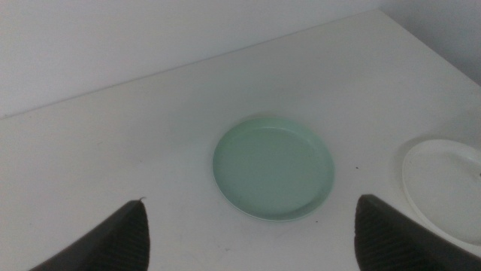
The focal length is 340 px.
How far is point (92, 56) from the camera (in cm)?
56.6
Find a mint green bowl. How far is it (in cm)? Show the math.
Pixel: (273, 166)
Edge pixels: (213, 169), (333, 169)
Span in pixels = 333 - 213 = 120 px
Physical span: about 18.7 cm
Distance from the camera = focal length * physical span / span in pixels = 340 * 18.7 / 120 = 53.0 cm
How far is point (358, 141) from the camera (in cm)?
57.8
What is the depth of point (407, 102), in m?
0.644
